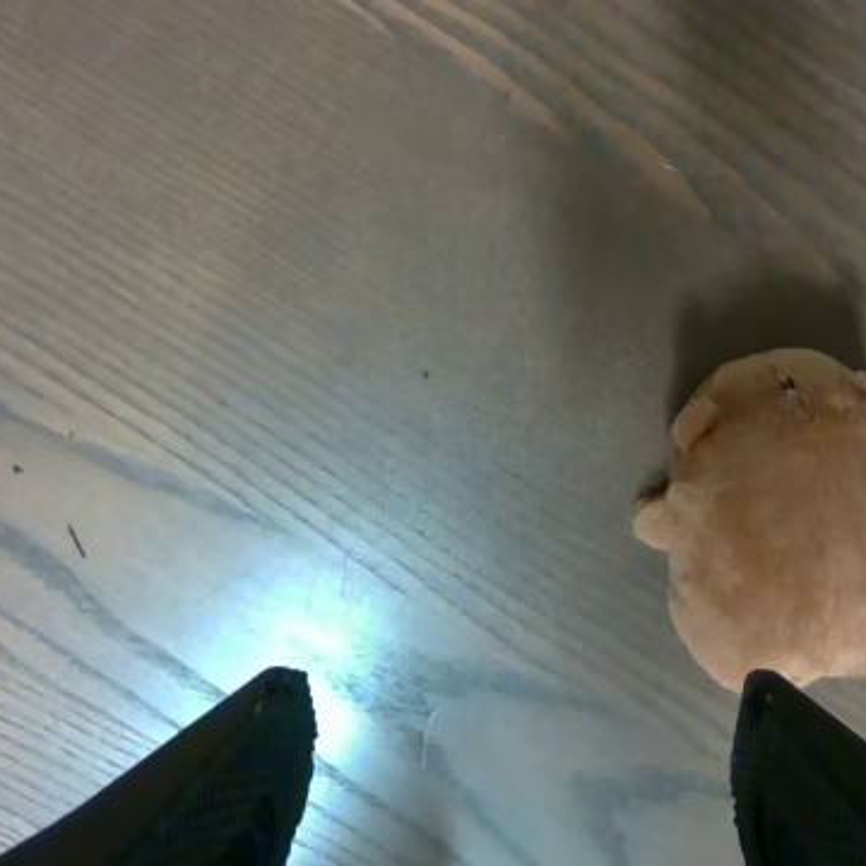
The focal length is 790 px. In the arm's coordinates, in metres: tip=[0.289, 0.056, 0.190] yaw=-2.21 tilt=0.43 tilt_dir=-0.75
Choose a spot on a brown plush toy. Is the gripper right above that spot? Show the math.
Brown plush toy: at (780, 520)
Spot straight below the gripper: (478, 508)
Offset right in the image ≈ 0.083 m
Offset up in the image ≈ 0.007 m
Image right, in the arm's axes = (cos(yaw), sin(yaw)) = (cos(-2.21), sin(-2.21)) = (-0.597, -0.803)
Image up, in the arm's axes = (-sin(yaw), cos(yaw)) = (0.803, -0.597)
Move = offset right × image right + offset up × image up = 0.083 × (-0.597, -0.803) + 0.007 × (0.803, -0.597) = (-0.044, -0.071) m
Goal = tip + move = (0.289, 0.056) + (-0.044, -0.071) = (0.245, -0.015) m
Distance to move = √((-0.044)² + (-0.071)²) = 0.084 m
Lined up (within 0.02 m)? 0.084 ≥ 0.02, so no
